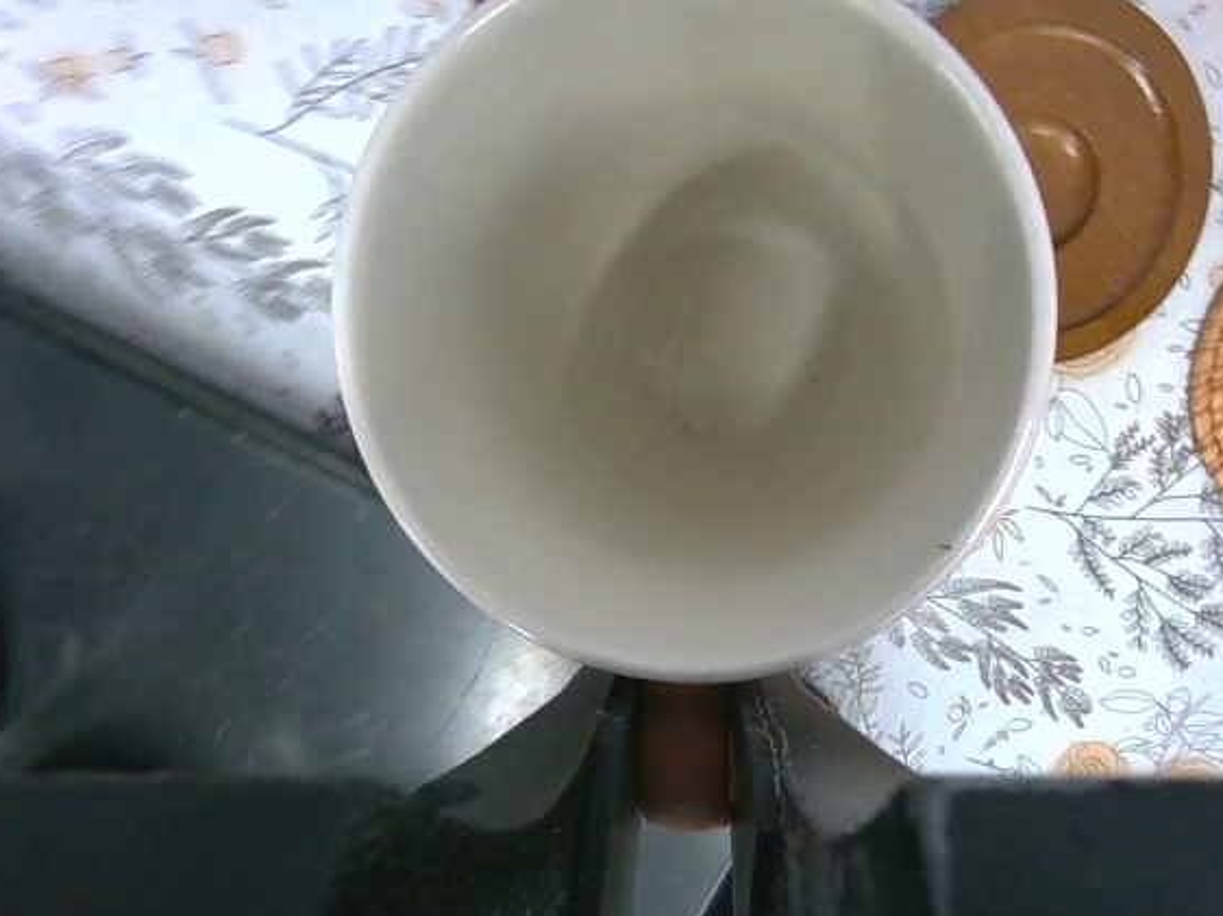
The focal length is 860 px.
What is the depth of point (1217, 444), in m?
0.277
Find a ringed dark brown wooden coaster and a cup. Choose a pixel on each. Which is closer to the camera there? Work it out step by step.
Ringed dark brown wooden coaster: at (1097, 88), depth ≈ 25.0 cm
Cup: at (695, 277), depth ≈ 14.6 cm
Depths: 14.6 < 25.0
Closer: cup
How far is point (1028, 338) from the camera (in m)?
0.092
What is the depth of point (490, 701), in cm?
27.4
